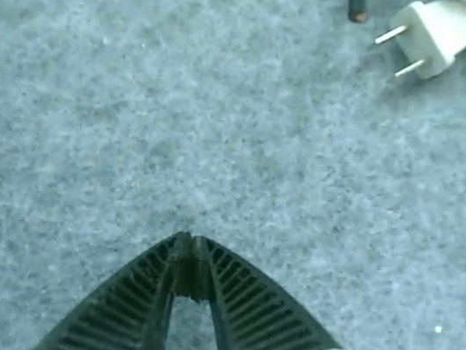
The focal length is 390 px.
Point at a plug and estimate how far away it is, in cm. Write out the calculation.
Position in the image: (432, 31)
Edge pixels: (402, 10), (454, 61)
Size in pixels = √((454 - 402)² + (61 - 10)²) = 73 px
Actual size ≈ 2.4 cm
Distance from the camera = focal length × actual size / size in pixels = 390 × 2.4 / 73 = 12.8 cm
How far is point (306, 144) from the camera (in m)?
0.133
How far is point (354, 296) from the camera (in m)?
0.129
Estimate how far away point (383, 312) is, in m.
0.129
